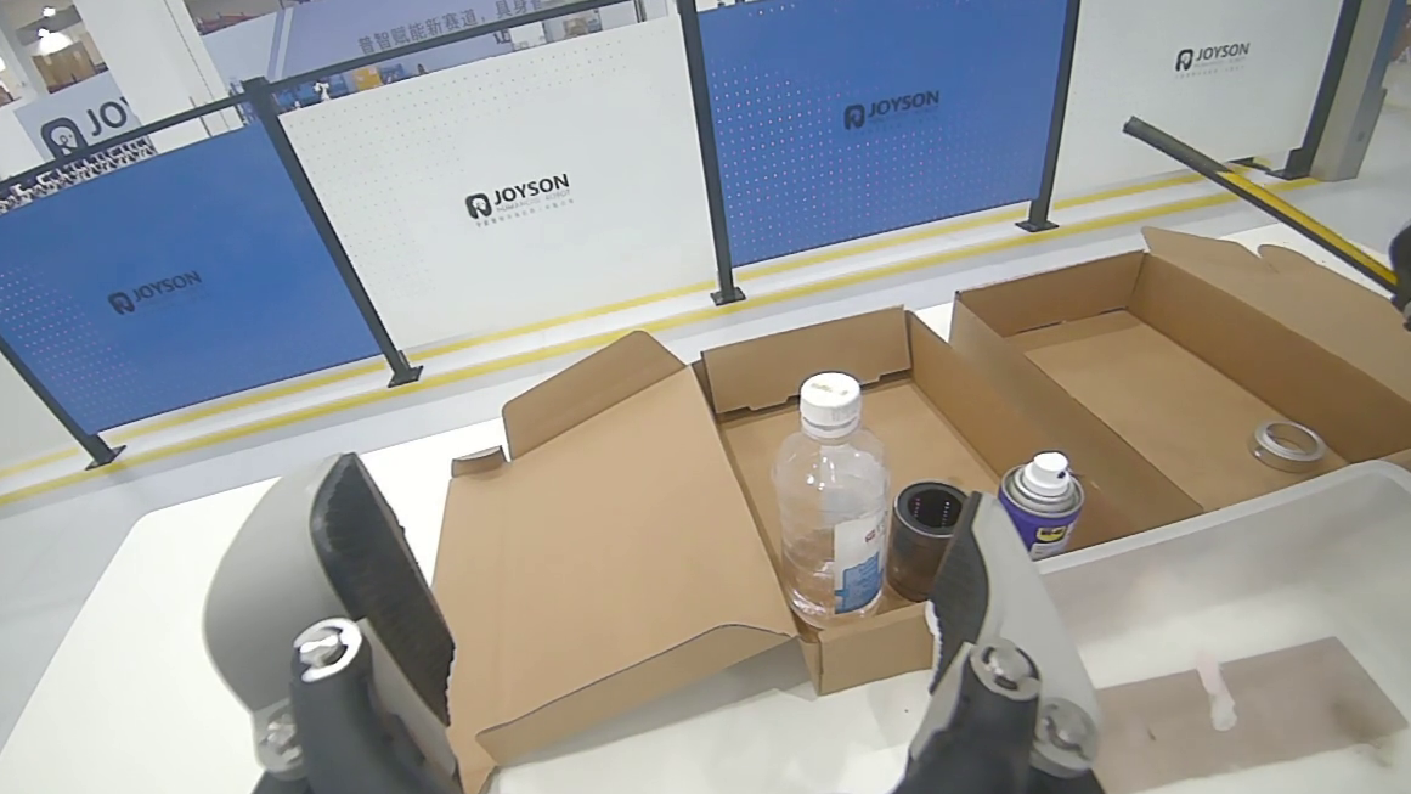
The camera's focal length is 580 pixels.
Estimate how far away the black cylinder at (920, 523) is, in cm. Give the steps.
True size ≈ 8.1 cm
Edge pixels: (894, 591), (938, 481)
Size in pixels = √((938 - 894)² + (591 - 481)²) = 118 px
Depth = focal length × true size / size in pixels = 580 × 8.1 / 118 = 39.8 cm
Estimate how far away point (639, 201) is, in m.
2.294
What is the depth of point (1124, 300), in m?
0.599
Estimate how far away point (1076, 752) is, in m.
0.078
